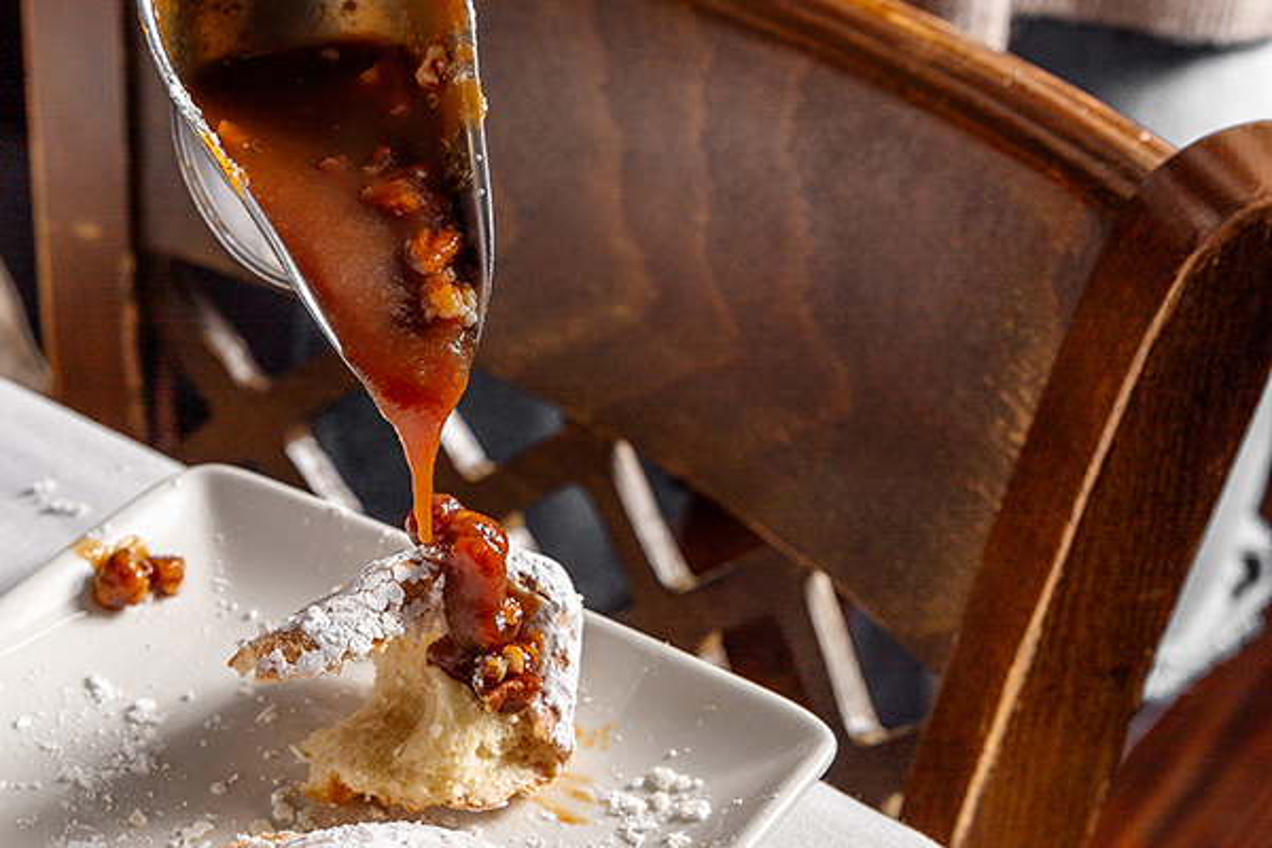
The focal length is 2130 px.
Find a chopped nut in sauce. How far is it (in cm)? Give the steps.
Position in the image: (130, 573)
Opposite edges: (77, 552), (183, 577)
Size in the image = √((183 − 77)² + (577 − 552)²) = 109 px
True size ≈ 2.4 cm
Distance = focal length × true size ÷ size in the image = 2130 × 2.4 ÷ 109 = 46.9 cm
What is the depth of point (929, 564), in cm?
57.5
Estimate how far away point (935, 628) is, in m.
0.579
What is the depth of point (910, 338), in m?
0.556
